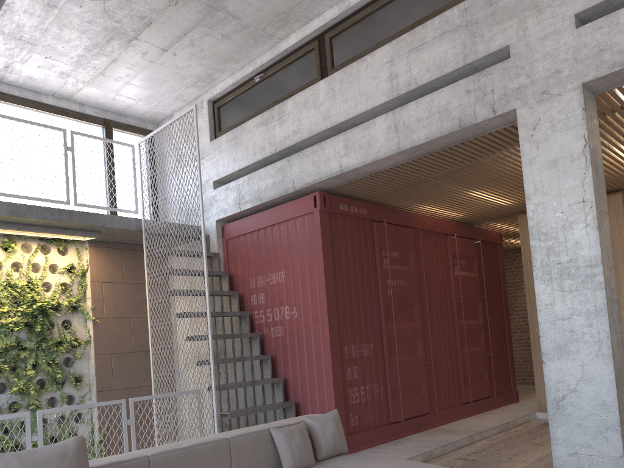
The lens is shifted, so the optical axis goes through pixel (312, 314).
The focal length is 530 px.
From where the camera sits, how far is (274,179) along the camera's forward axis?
6642mm

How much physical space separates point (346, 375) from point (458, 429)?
2007 mm

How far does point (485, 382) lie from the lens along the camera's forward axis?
28.8 feet

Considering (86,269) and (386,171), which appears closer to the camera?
(386,171)

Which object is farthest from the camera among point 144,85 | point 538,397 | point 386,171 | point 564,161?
point 538,397

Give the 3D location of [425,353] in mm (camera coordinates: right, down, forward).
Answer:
(1625, 552, 7642)

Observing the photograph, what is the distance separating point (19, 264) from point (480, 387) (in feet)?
22.8

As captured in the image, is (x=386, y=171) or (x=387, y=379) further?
(x=387, y=379)

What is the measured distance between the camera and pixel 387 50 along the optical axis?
17.8ft

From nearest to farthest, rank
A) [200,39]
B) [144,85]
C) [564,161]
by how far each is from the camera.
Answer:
[564,161] < [200,39] < [144,85]

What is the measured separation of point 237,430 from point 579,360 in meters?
2.72

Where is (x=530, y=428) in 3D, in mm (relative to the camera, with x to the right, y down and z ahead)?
(3054, 1596, 7470)

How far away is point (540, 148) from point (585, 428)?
227 centimetres

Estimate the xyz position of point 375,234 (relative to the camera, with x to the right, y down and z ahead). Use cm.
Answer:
(83, -105, 701)

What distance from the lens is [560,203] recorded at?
4275mm

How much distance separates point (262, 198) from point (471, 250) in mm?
3874

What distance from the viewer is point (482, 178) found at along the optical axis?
6.53 meters

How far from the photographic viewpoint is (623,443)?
4.00 metres

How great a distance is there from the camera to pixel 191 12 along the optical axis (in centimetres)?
584

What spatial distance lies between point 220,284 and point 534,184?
4.38 m

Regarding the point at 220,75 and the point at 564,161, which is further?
the point at 220,75

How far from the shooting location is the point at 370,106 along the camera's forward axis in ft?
18.3

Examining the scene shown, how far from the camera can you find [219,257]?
750 cm
